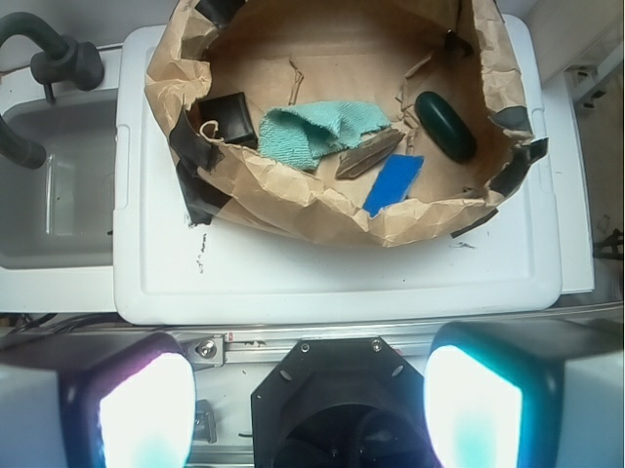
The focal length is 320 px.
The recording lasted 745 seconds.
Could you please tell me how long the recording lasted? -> The recording lasted 745 seconds.
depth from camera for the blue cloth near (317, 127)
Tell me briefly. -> Around 26.5 centimeters.
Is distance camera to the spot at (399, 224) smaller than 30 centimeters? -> yes
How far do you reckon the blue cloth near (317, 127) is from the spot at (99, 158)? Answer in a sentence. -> I get 22.4 centimeters.
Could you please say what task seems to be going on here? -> The robot seems to be picking up or sorting small objects in an open paper bag.
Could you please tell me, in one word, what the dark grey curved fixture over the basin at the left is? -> Faucet
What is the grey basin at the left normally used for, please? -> Washing things with water
